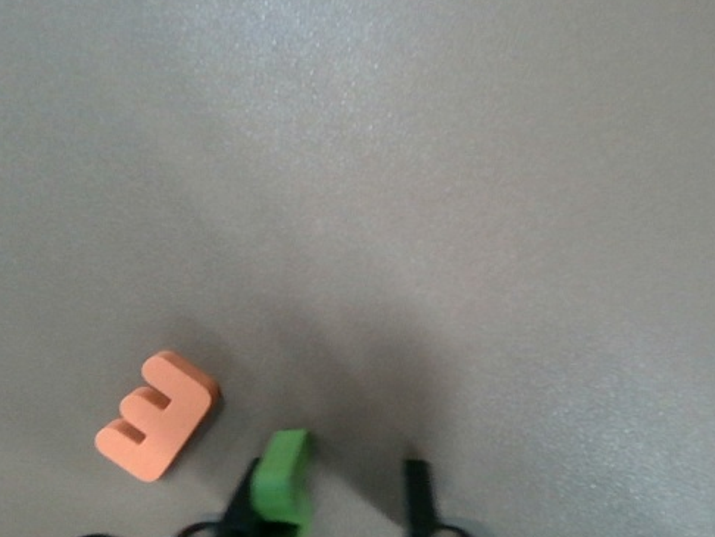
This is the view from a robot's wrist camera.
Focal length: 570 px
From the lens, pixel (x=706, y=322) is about 14.7 cm away.
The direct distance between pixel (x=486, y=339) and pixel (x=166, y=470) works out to 9.4 cm.
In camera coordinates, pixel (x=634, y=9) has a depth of 14.2 cm.
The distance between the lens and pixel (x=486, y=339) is 15.1 cm.
